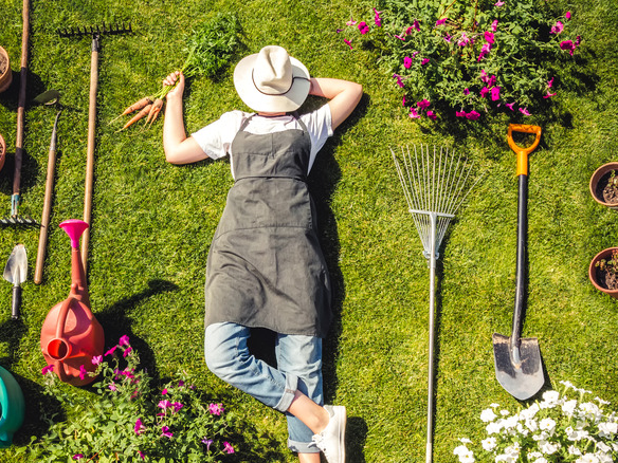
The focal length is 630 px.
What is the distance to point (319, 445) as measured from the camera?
5234mm

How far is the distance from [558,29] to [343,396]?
150 inches

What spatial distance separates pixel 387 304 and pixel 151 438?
227cm

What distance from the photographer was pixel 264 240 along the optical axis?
532cm

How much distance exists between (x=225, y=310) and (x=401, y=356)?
161 centimetres

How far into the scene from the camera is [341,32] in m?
5.94

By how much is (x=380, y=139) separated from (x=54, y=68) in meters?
3.13

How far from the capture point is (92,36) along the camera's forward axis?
5972 mm

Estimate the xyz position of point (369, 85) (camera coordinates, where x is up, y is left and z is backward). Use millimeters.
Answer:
(1369, -569, -5905)

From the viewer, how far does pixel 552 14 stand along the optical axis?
5.80m

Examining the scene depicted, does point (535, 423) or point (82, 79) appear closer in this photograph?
point (535, 423)

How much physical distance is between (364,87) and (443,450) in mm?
3340

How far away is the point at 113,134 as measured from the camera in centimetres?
585

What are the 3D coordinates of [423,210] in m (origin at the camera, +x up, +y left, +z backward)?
(0.18, -1.03, -5.65)

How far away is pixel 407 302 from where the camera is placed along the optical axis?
5647mm

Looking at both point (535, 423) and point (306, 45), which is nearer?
point (535, 423)

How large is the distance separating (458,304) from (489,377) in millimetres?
683

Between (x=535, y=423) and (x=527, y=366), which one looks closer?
(x=535, y=423)

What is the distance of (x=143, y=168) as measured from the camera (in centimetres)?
581

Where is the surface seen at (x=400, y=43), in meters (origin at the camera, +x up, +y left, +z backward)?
(1.67, -0.81, -5.62)

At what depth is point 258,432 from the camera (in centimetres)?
550
